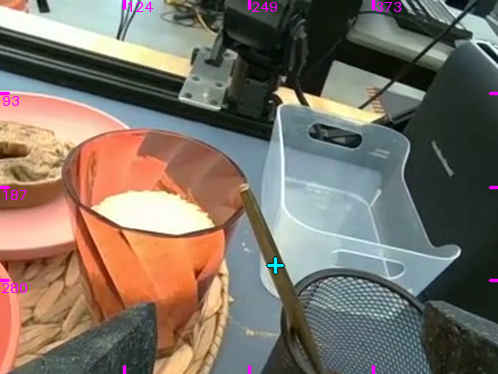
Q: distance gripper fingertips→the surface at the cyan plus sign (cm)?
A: The surface at the cyan plus sign is 6.4 cm away.
